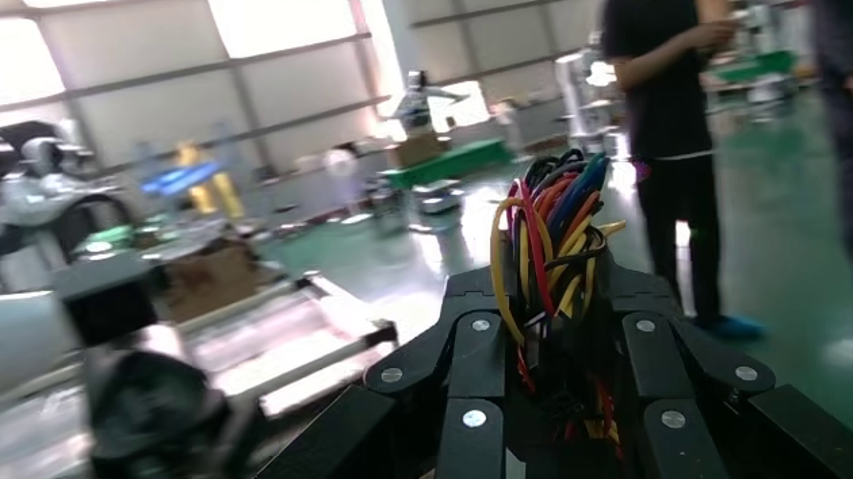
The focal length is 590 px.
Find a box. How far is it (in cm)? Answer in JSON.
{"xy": [420, 148], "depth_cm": 606.2}
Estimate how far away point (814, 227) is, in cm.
338.7
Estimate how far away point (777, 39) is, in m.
6.785
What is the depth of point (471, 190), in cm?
674.9
